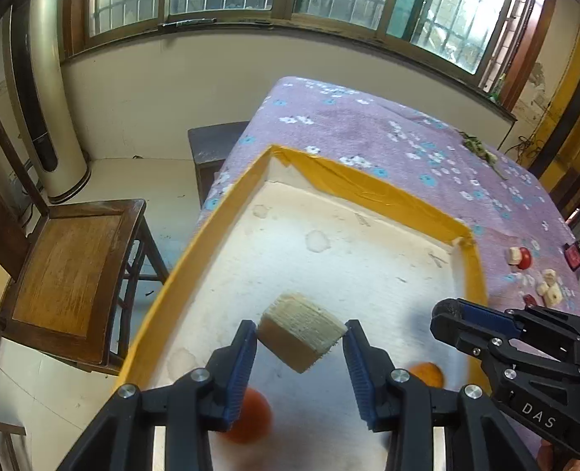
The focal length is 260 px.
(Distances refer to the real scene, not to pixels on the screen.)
the spot at (293, 301) distance from the spot at (503, 308)	10.5 inches
the spot at (503, 308) depth estimate	8.2 inches
farther one between the spot at (205, 114) and the spot at (293, 301)	the spot at (205, 114)
